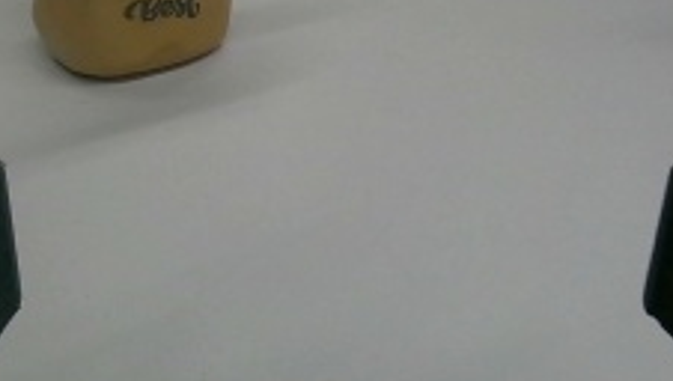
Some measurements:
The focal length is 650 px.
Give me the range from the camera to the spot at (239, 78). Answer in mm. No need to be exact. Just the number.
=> 272
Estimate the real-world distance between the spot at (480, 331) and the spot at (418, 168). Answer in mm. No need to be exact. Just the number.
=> 72
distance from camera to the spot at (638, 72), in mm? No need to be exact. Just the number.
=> 324
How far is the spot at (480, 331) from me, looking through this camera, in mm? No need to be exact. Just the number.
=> 190
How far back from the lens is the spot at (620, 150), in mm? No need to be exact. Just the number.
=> 271
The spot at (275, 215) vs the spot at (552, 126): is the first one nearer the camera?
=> Yes.
